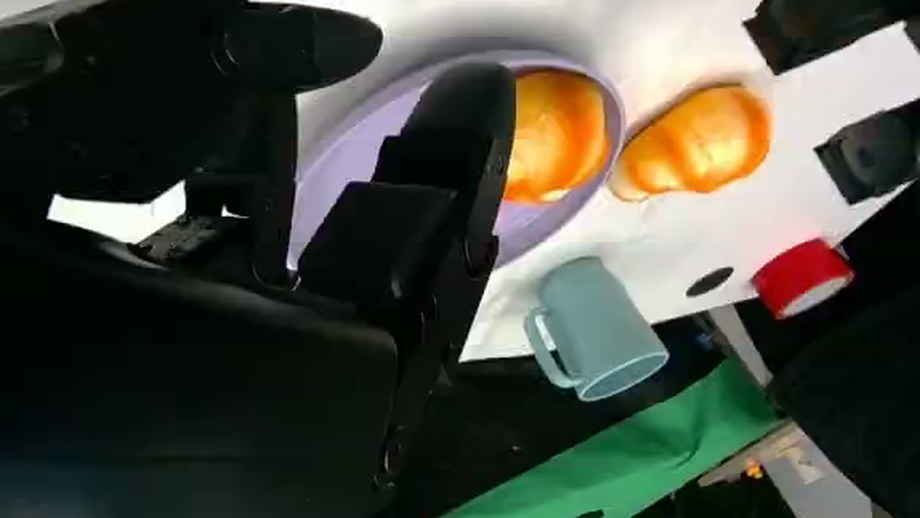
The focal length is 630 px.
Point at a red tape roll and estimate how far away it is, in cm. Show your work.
Location: (800, 275)
Edge pixels: (762, 301), (841, 253)
Span in pixels = √((841 - 762)² + (301 - 253)²) = 92 px
Actual span ≈ 9.7 cm
Depth = focal length · actual span / span in pixels = 630 · 9.7 / 92 = 66.4 cm
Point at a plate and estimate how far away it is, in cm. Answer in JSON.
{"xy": [361, 149], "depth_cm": 32.4}
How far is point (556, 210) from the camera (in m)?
0.40
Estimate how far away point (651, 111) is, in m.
0.39
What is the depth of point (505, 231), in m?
0.41
